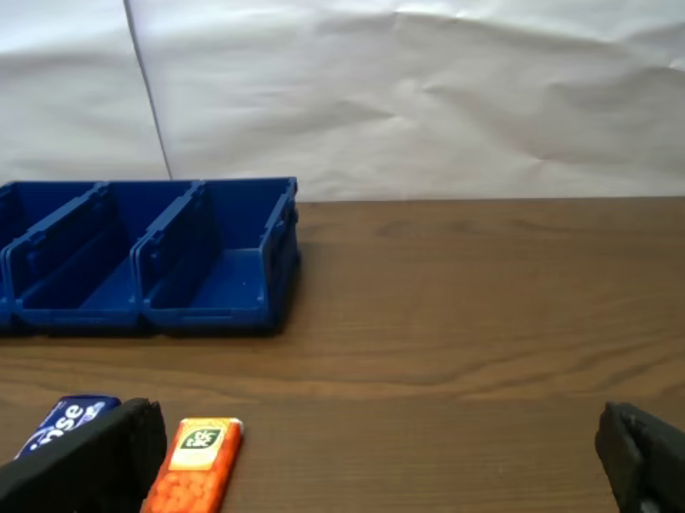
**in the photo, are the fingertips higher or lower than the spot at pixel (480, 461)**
higher

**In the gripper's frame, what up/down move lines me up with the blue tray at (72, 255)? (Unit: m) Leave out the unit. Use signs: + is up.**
-0.116

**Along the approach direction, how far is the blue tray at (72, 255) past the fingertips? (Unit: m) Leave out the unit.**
0.284

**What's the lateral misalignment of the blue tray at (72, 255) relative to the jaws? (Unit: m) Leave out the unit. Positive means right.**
-0.282

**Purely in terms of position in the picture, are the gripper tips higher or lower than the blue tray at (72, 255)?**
lower

